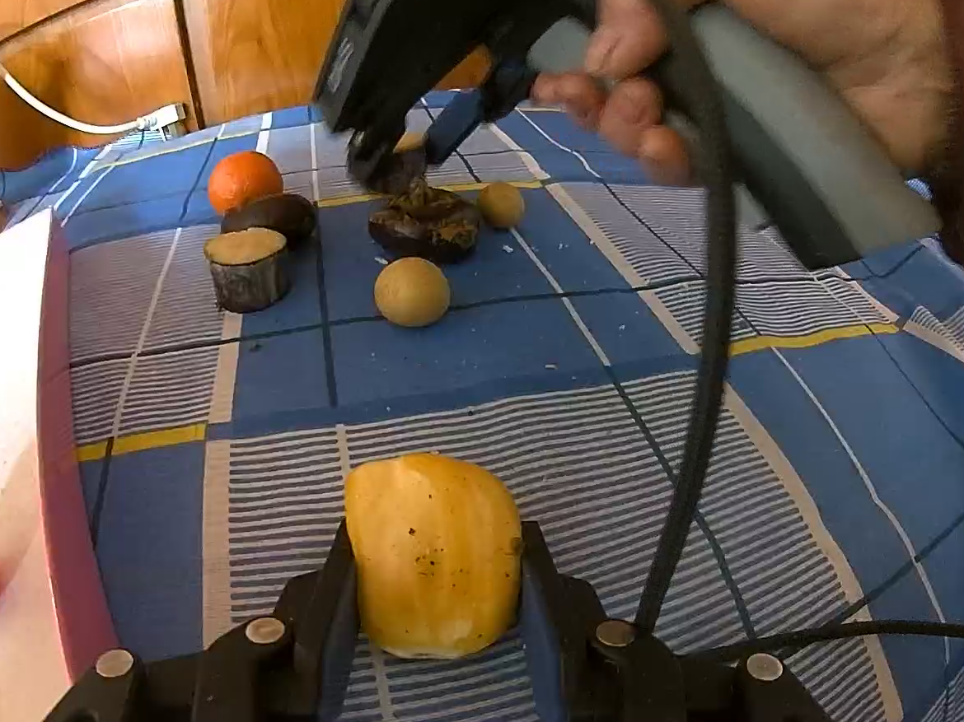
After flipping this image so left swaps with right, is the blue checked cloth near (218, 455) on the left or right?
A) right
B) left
A
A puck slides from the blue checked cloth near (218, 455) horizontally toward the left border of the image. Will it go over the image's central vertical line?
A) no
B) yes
A
